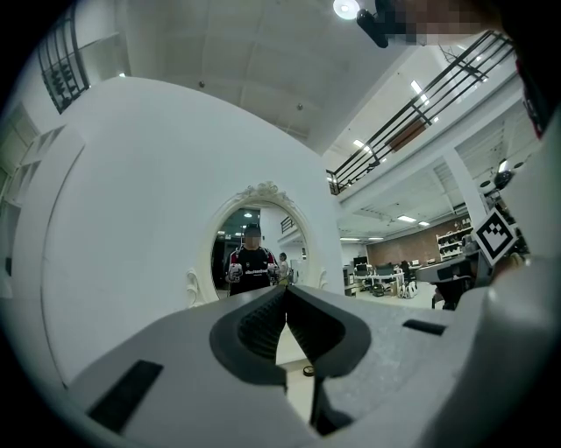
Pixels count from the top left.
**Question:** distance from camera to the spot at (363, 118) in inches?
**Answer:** 122.8

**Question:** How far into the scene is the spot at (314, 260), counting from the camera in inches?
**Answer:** 25.1

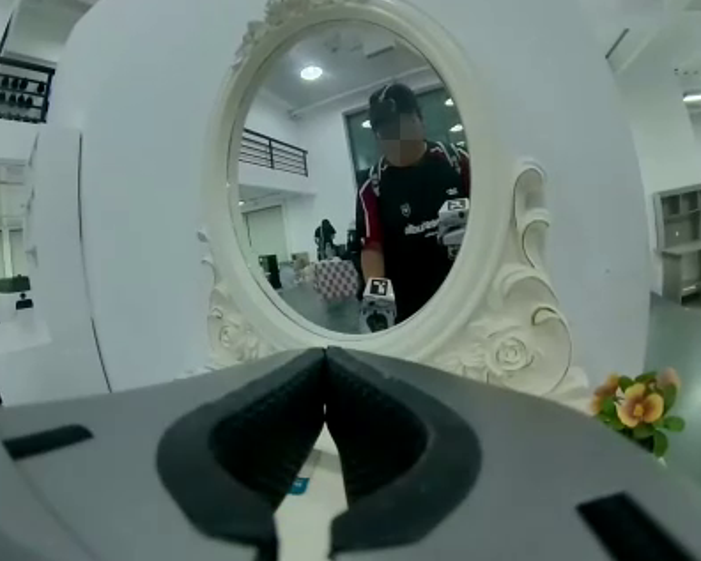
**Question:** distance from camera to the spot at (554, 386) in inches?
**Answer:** 12.5

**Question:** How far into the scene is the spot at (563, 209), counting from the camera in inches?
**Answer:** 11.3

